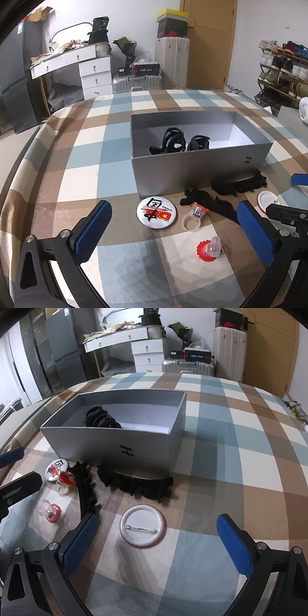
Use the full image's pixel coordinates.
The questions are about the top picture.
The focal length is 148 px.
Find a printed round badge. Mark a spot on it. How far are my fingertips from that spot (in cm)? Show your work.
Where the fingertips would meet: pixel (173, 198), depth ~ 13.1 cm
Printed round badge: pixel (156, 211), depth ~ 15.2 cm
Ahead = object depth - fingertip depth = 15.2 - 13.1 = 2.1 cm
Right of the fingertips ~ -1.8 cm
Down from the fingertips ~ 2.1 cm
Total distance = sqrt(ahead**2 + right**2 + down**2) = sqrt(2.1**2 + (-1.8)**2 + 2.1**2) = 3.5 cm
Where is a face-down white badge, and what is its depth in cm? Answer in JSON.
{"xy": [267, 200], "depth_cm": 17.3}
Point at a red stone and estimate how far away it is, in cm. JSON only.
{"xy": [194, 216], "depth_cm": 14.3}
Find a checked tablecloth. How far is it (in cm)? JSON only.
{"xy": [97, 150], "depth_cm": 23.2}
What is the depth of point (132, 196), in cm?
17.2
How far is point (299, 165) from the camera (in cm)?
24.1
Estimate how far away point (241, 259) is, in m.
0.118
